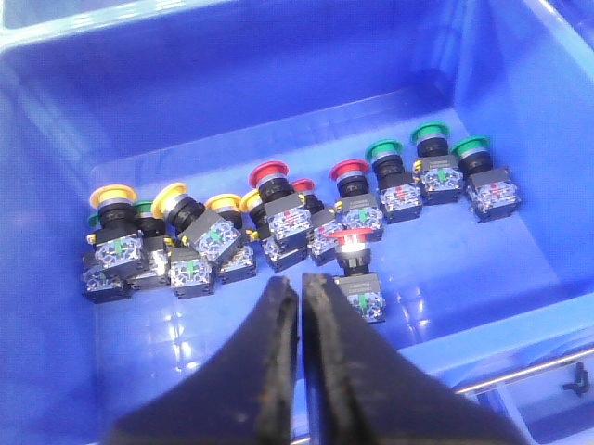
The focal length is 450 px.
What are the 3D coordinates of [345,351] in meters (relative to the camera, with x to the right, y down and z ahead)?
(0.009, 0.027, 0.083)

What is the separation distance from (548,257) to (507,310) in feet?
0.206

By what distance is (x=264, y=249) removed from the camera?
0.410m

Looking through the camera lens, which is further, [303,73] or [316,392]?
[303,73]

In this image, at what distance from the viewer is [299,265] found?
0.420 meters

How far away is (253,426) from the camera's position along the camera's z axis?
57 millimetres

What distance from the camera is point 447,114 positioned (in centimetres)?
49.9

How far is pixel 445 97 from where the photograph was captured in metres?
0.507

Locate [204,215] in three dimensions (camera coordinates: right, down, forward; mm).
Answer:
(-79, 12, 385)

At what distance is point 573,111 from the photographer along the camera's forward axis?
12.95 inches

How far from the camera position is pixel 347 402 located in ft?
0.231

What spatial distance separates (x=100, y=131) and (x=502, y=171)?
386 millimetres

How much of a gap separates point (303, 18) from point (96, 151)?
0.248 meters

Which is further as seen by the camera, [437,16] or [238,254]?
[437,16]

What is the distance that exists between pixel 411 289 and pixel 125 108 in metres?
0.314

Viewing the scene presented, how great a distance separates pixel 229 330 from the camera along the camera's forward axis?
39.6 centimetres

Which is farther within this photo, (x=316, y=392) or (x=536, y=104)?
(x=536, y=104)
